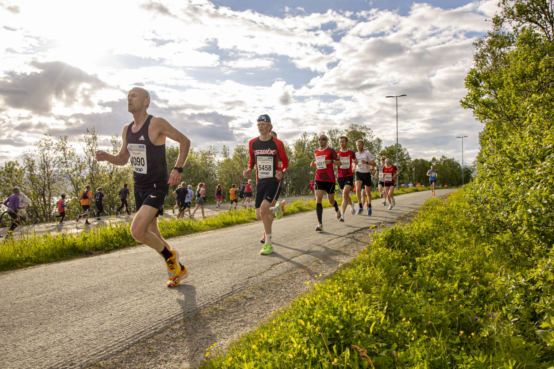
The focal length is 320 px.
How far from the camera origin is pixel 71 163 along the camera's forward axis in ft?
123

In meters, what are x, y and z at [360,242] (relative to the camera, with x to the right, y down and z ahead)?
(1.65, 1.15, 6.31)

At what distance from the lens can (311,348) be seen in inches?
85.1

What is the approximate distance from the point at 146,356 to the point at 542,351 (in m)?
2.79

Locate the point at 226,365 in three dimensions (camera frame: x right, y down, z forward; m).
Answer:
(-0.34, 1.19, 2.05)

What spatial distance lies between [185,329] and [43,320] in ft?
4.56

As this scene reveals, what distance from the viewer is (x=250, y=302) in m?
3.36

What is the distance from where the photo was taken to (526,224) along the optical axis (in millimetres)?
2719

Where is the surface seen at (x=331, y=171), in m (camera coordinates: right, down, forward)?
(1.48, -0.36, 8.71)

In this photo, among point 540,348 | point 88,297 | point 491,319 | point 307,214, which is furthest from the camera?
point 307,214

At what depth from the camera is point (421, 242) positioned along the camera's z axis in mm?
5403

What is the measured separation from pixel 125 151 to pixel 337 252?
3708 millimetres

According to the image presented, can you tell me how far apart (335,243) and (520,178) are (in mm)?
3610

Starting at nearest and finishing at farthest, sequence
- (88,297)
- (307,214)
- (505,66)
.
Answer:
(88,297), (505,66), (307,214)

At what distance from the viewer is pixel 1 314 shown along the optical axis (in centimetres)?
302

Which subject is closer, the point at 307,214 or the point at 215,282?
the point at 215,282

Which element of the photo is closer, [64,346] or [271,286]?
[64,346]

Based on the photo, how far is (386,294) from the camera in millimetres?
3070

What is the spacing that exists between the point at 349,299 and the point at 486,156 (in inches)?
166

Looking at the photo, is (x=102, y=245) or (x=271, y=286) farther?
(x=102, y=245)

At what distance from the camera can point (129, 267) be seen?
475cm

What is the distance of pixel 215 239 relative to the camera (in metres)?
7.25

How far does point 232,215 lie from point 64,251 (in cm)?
650
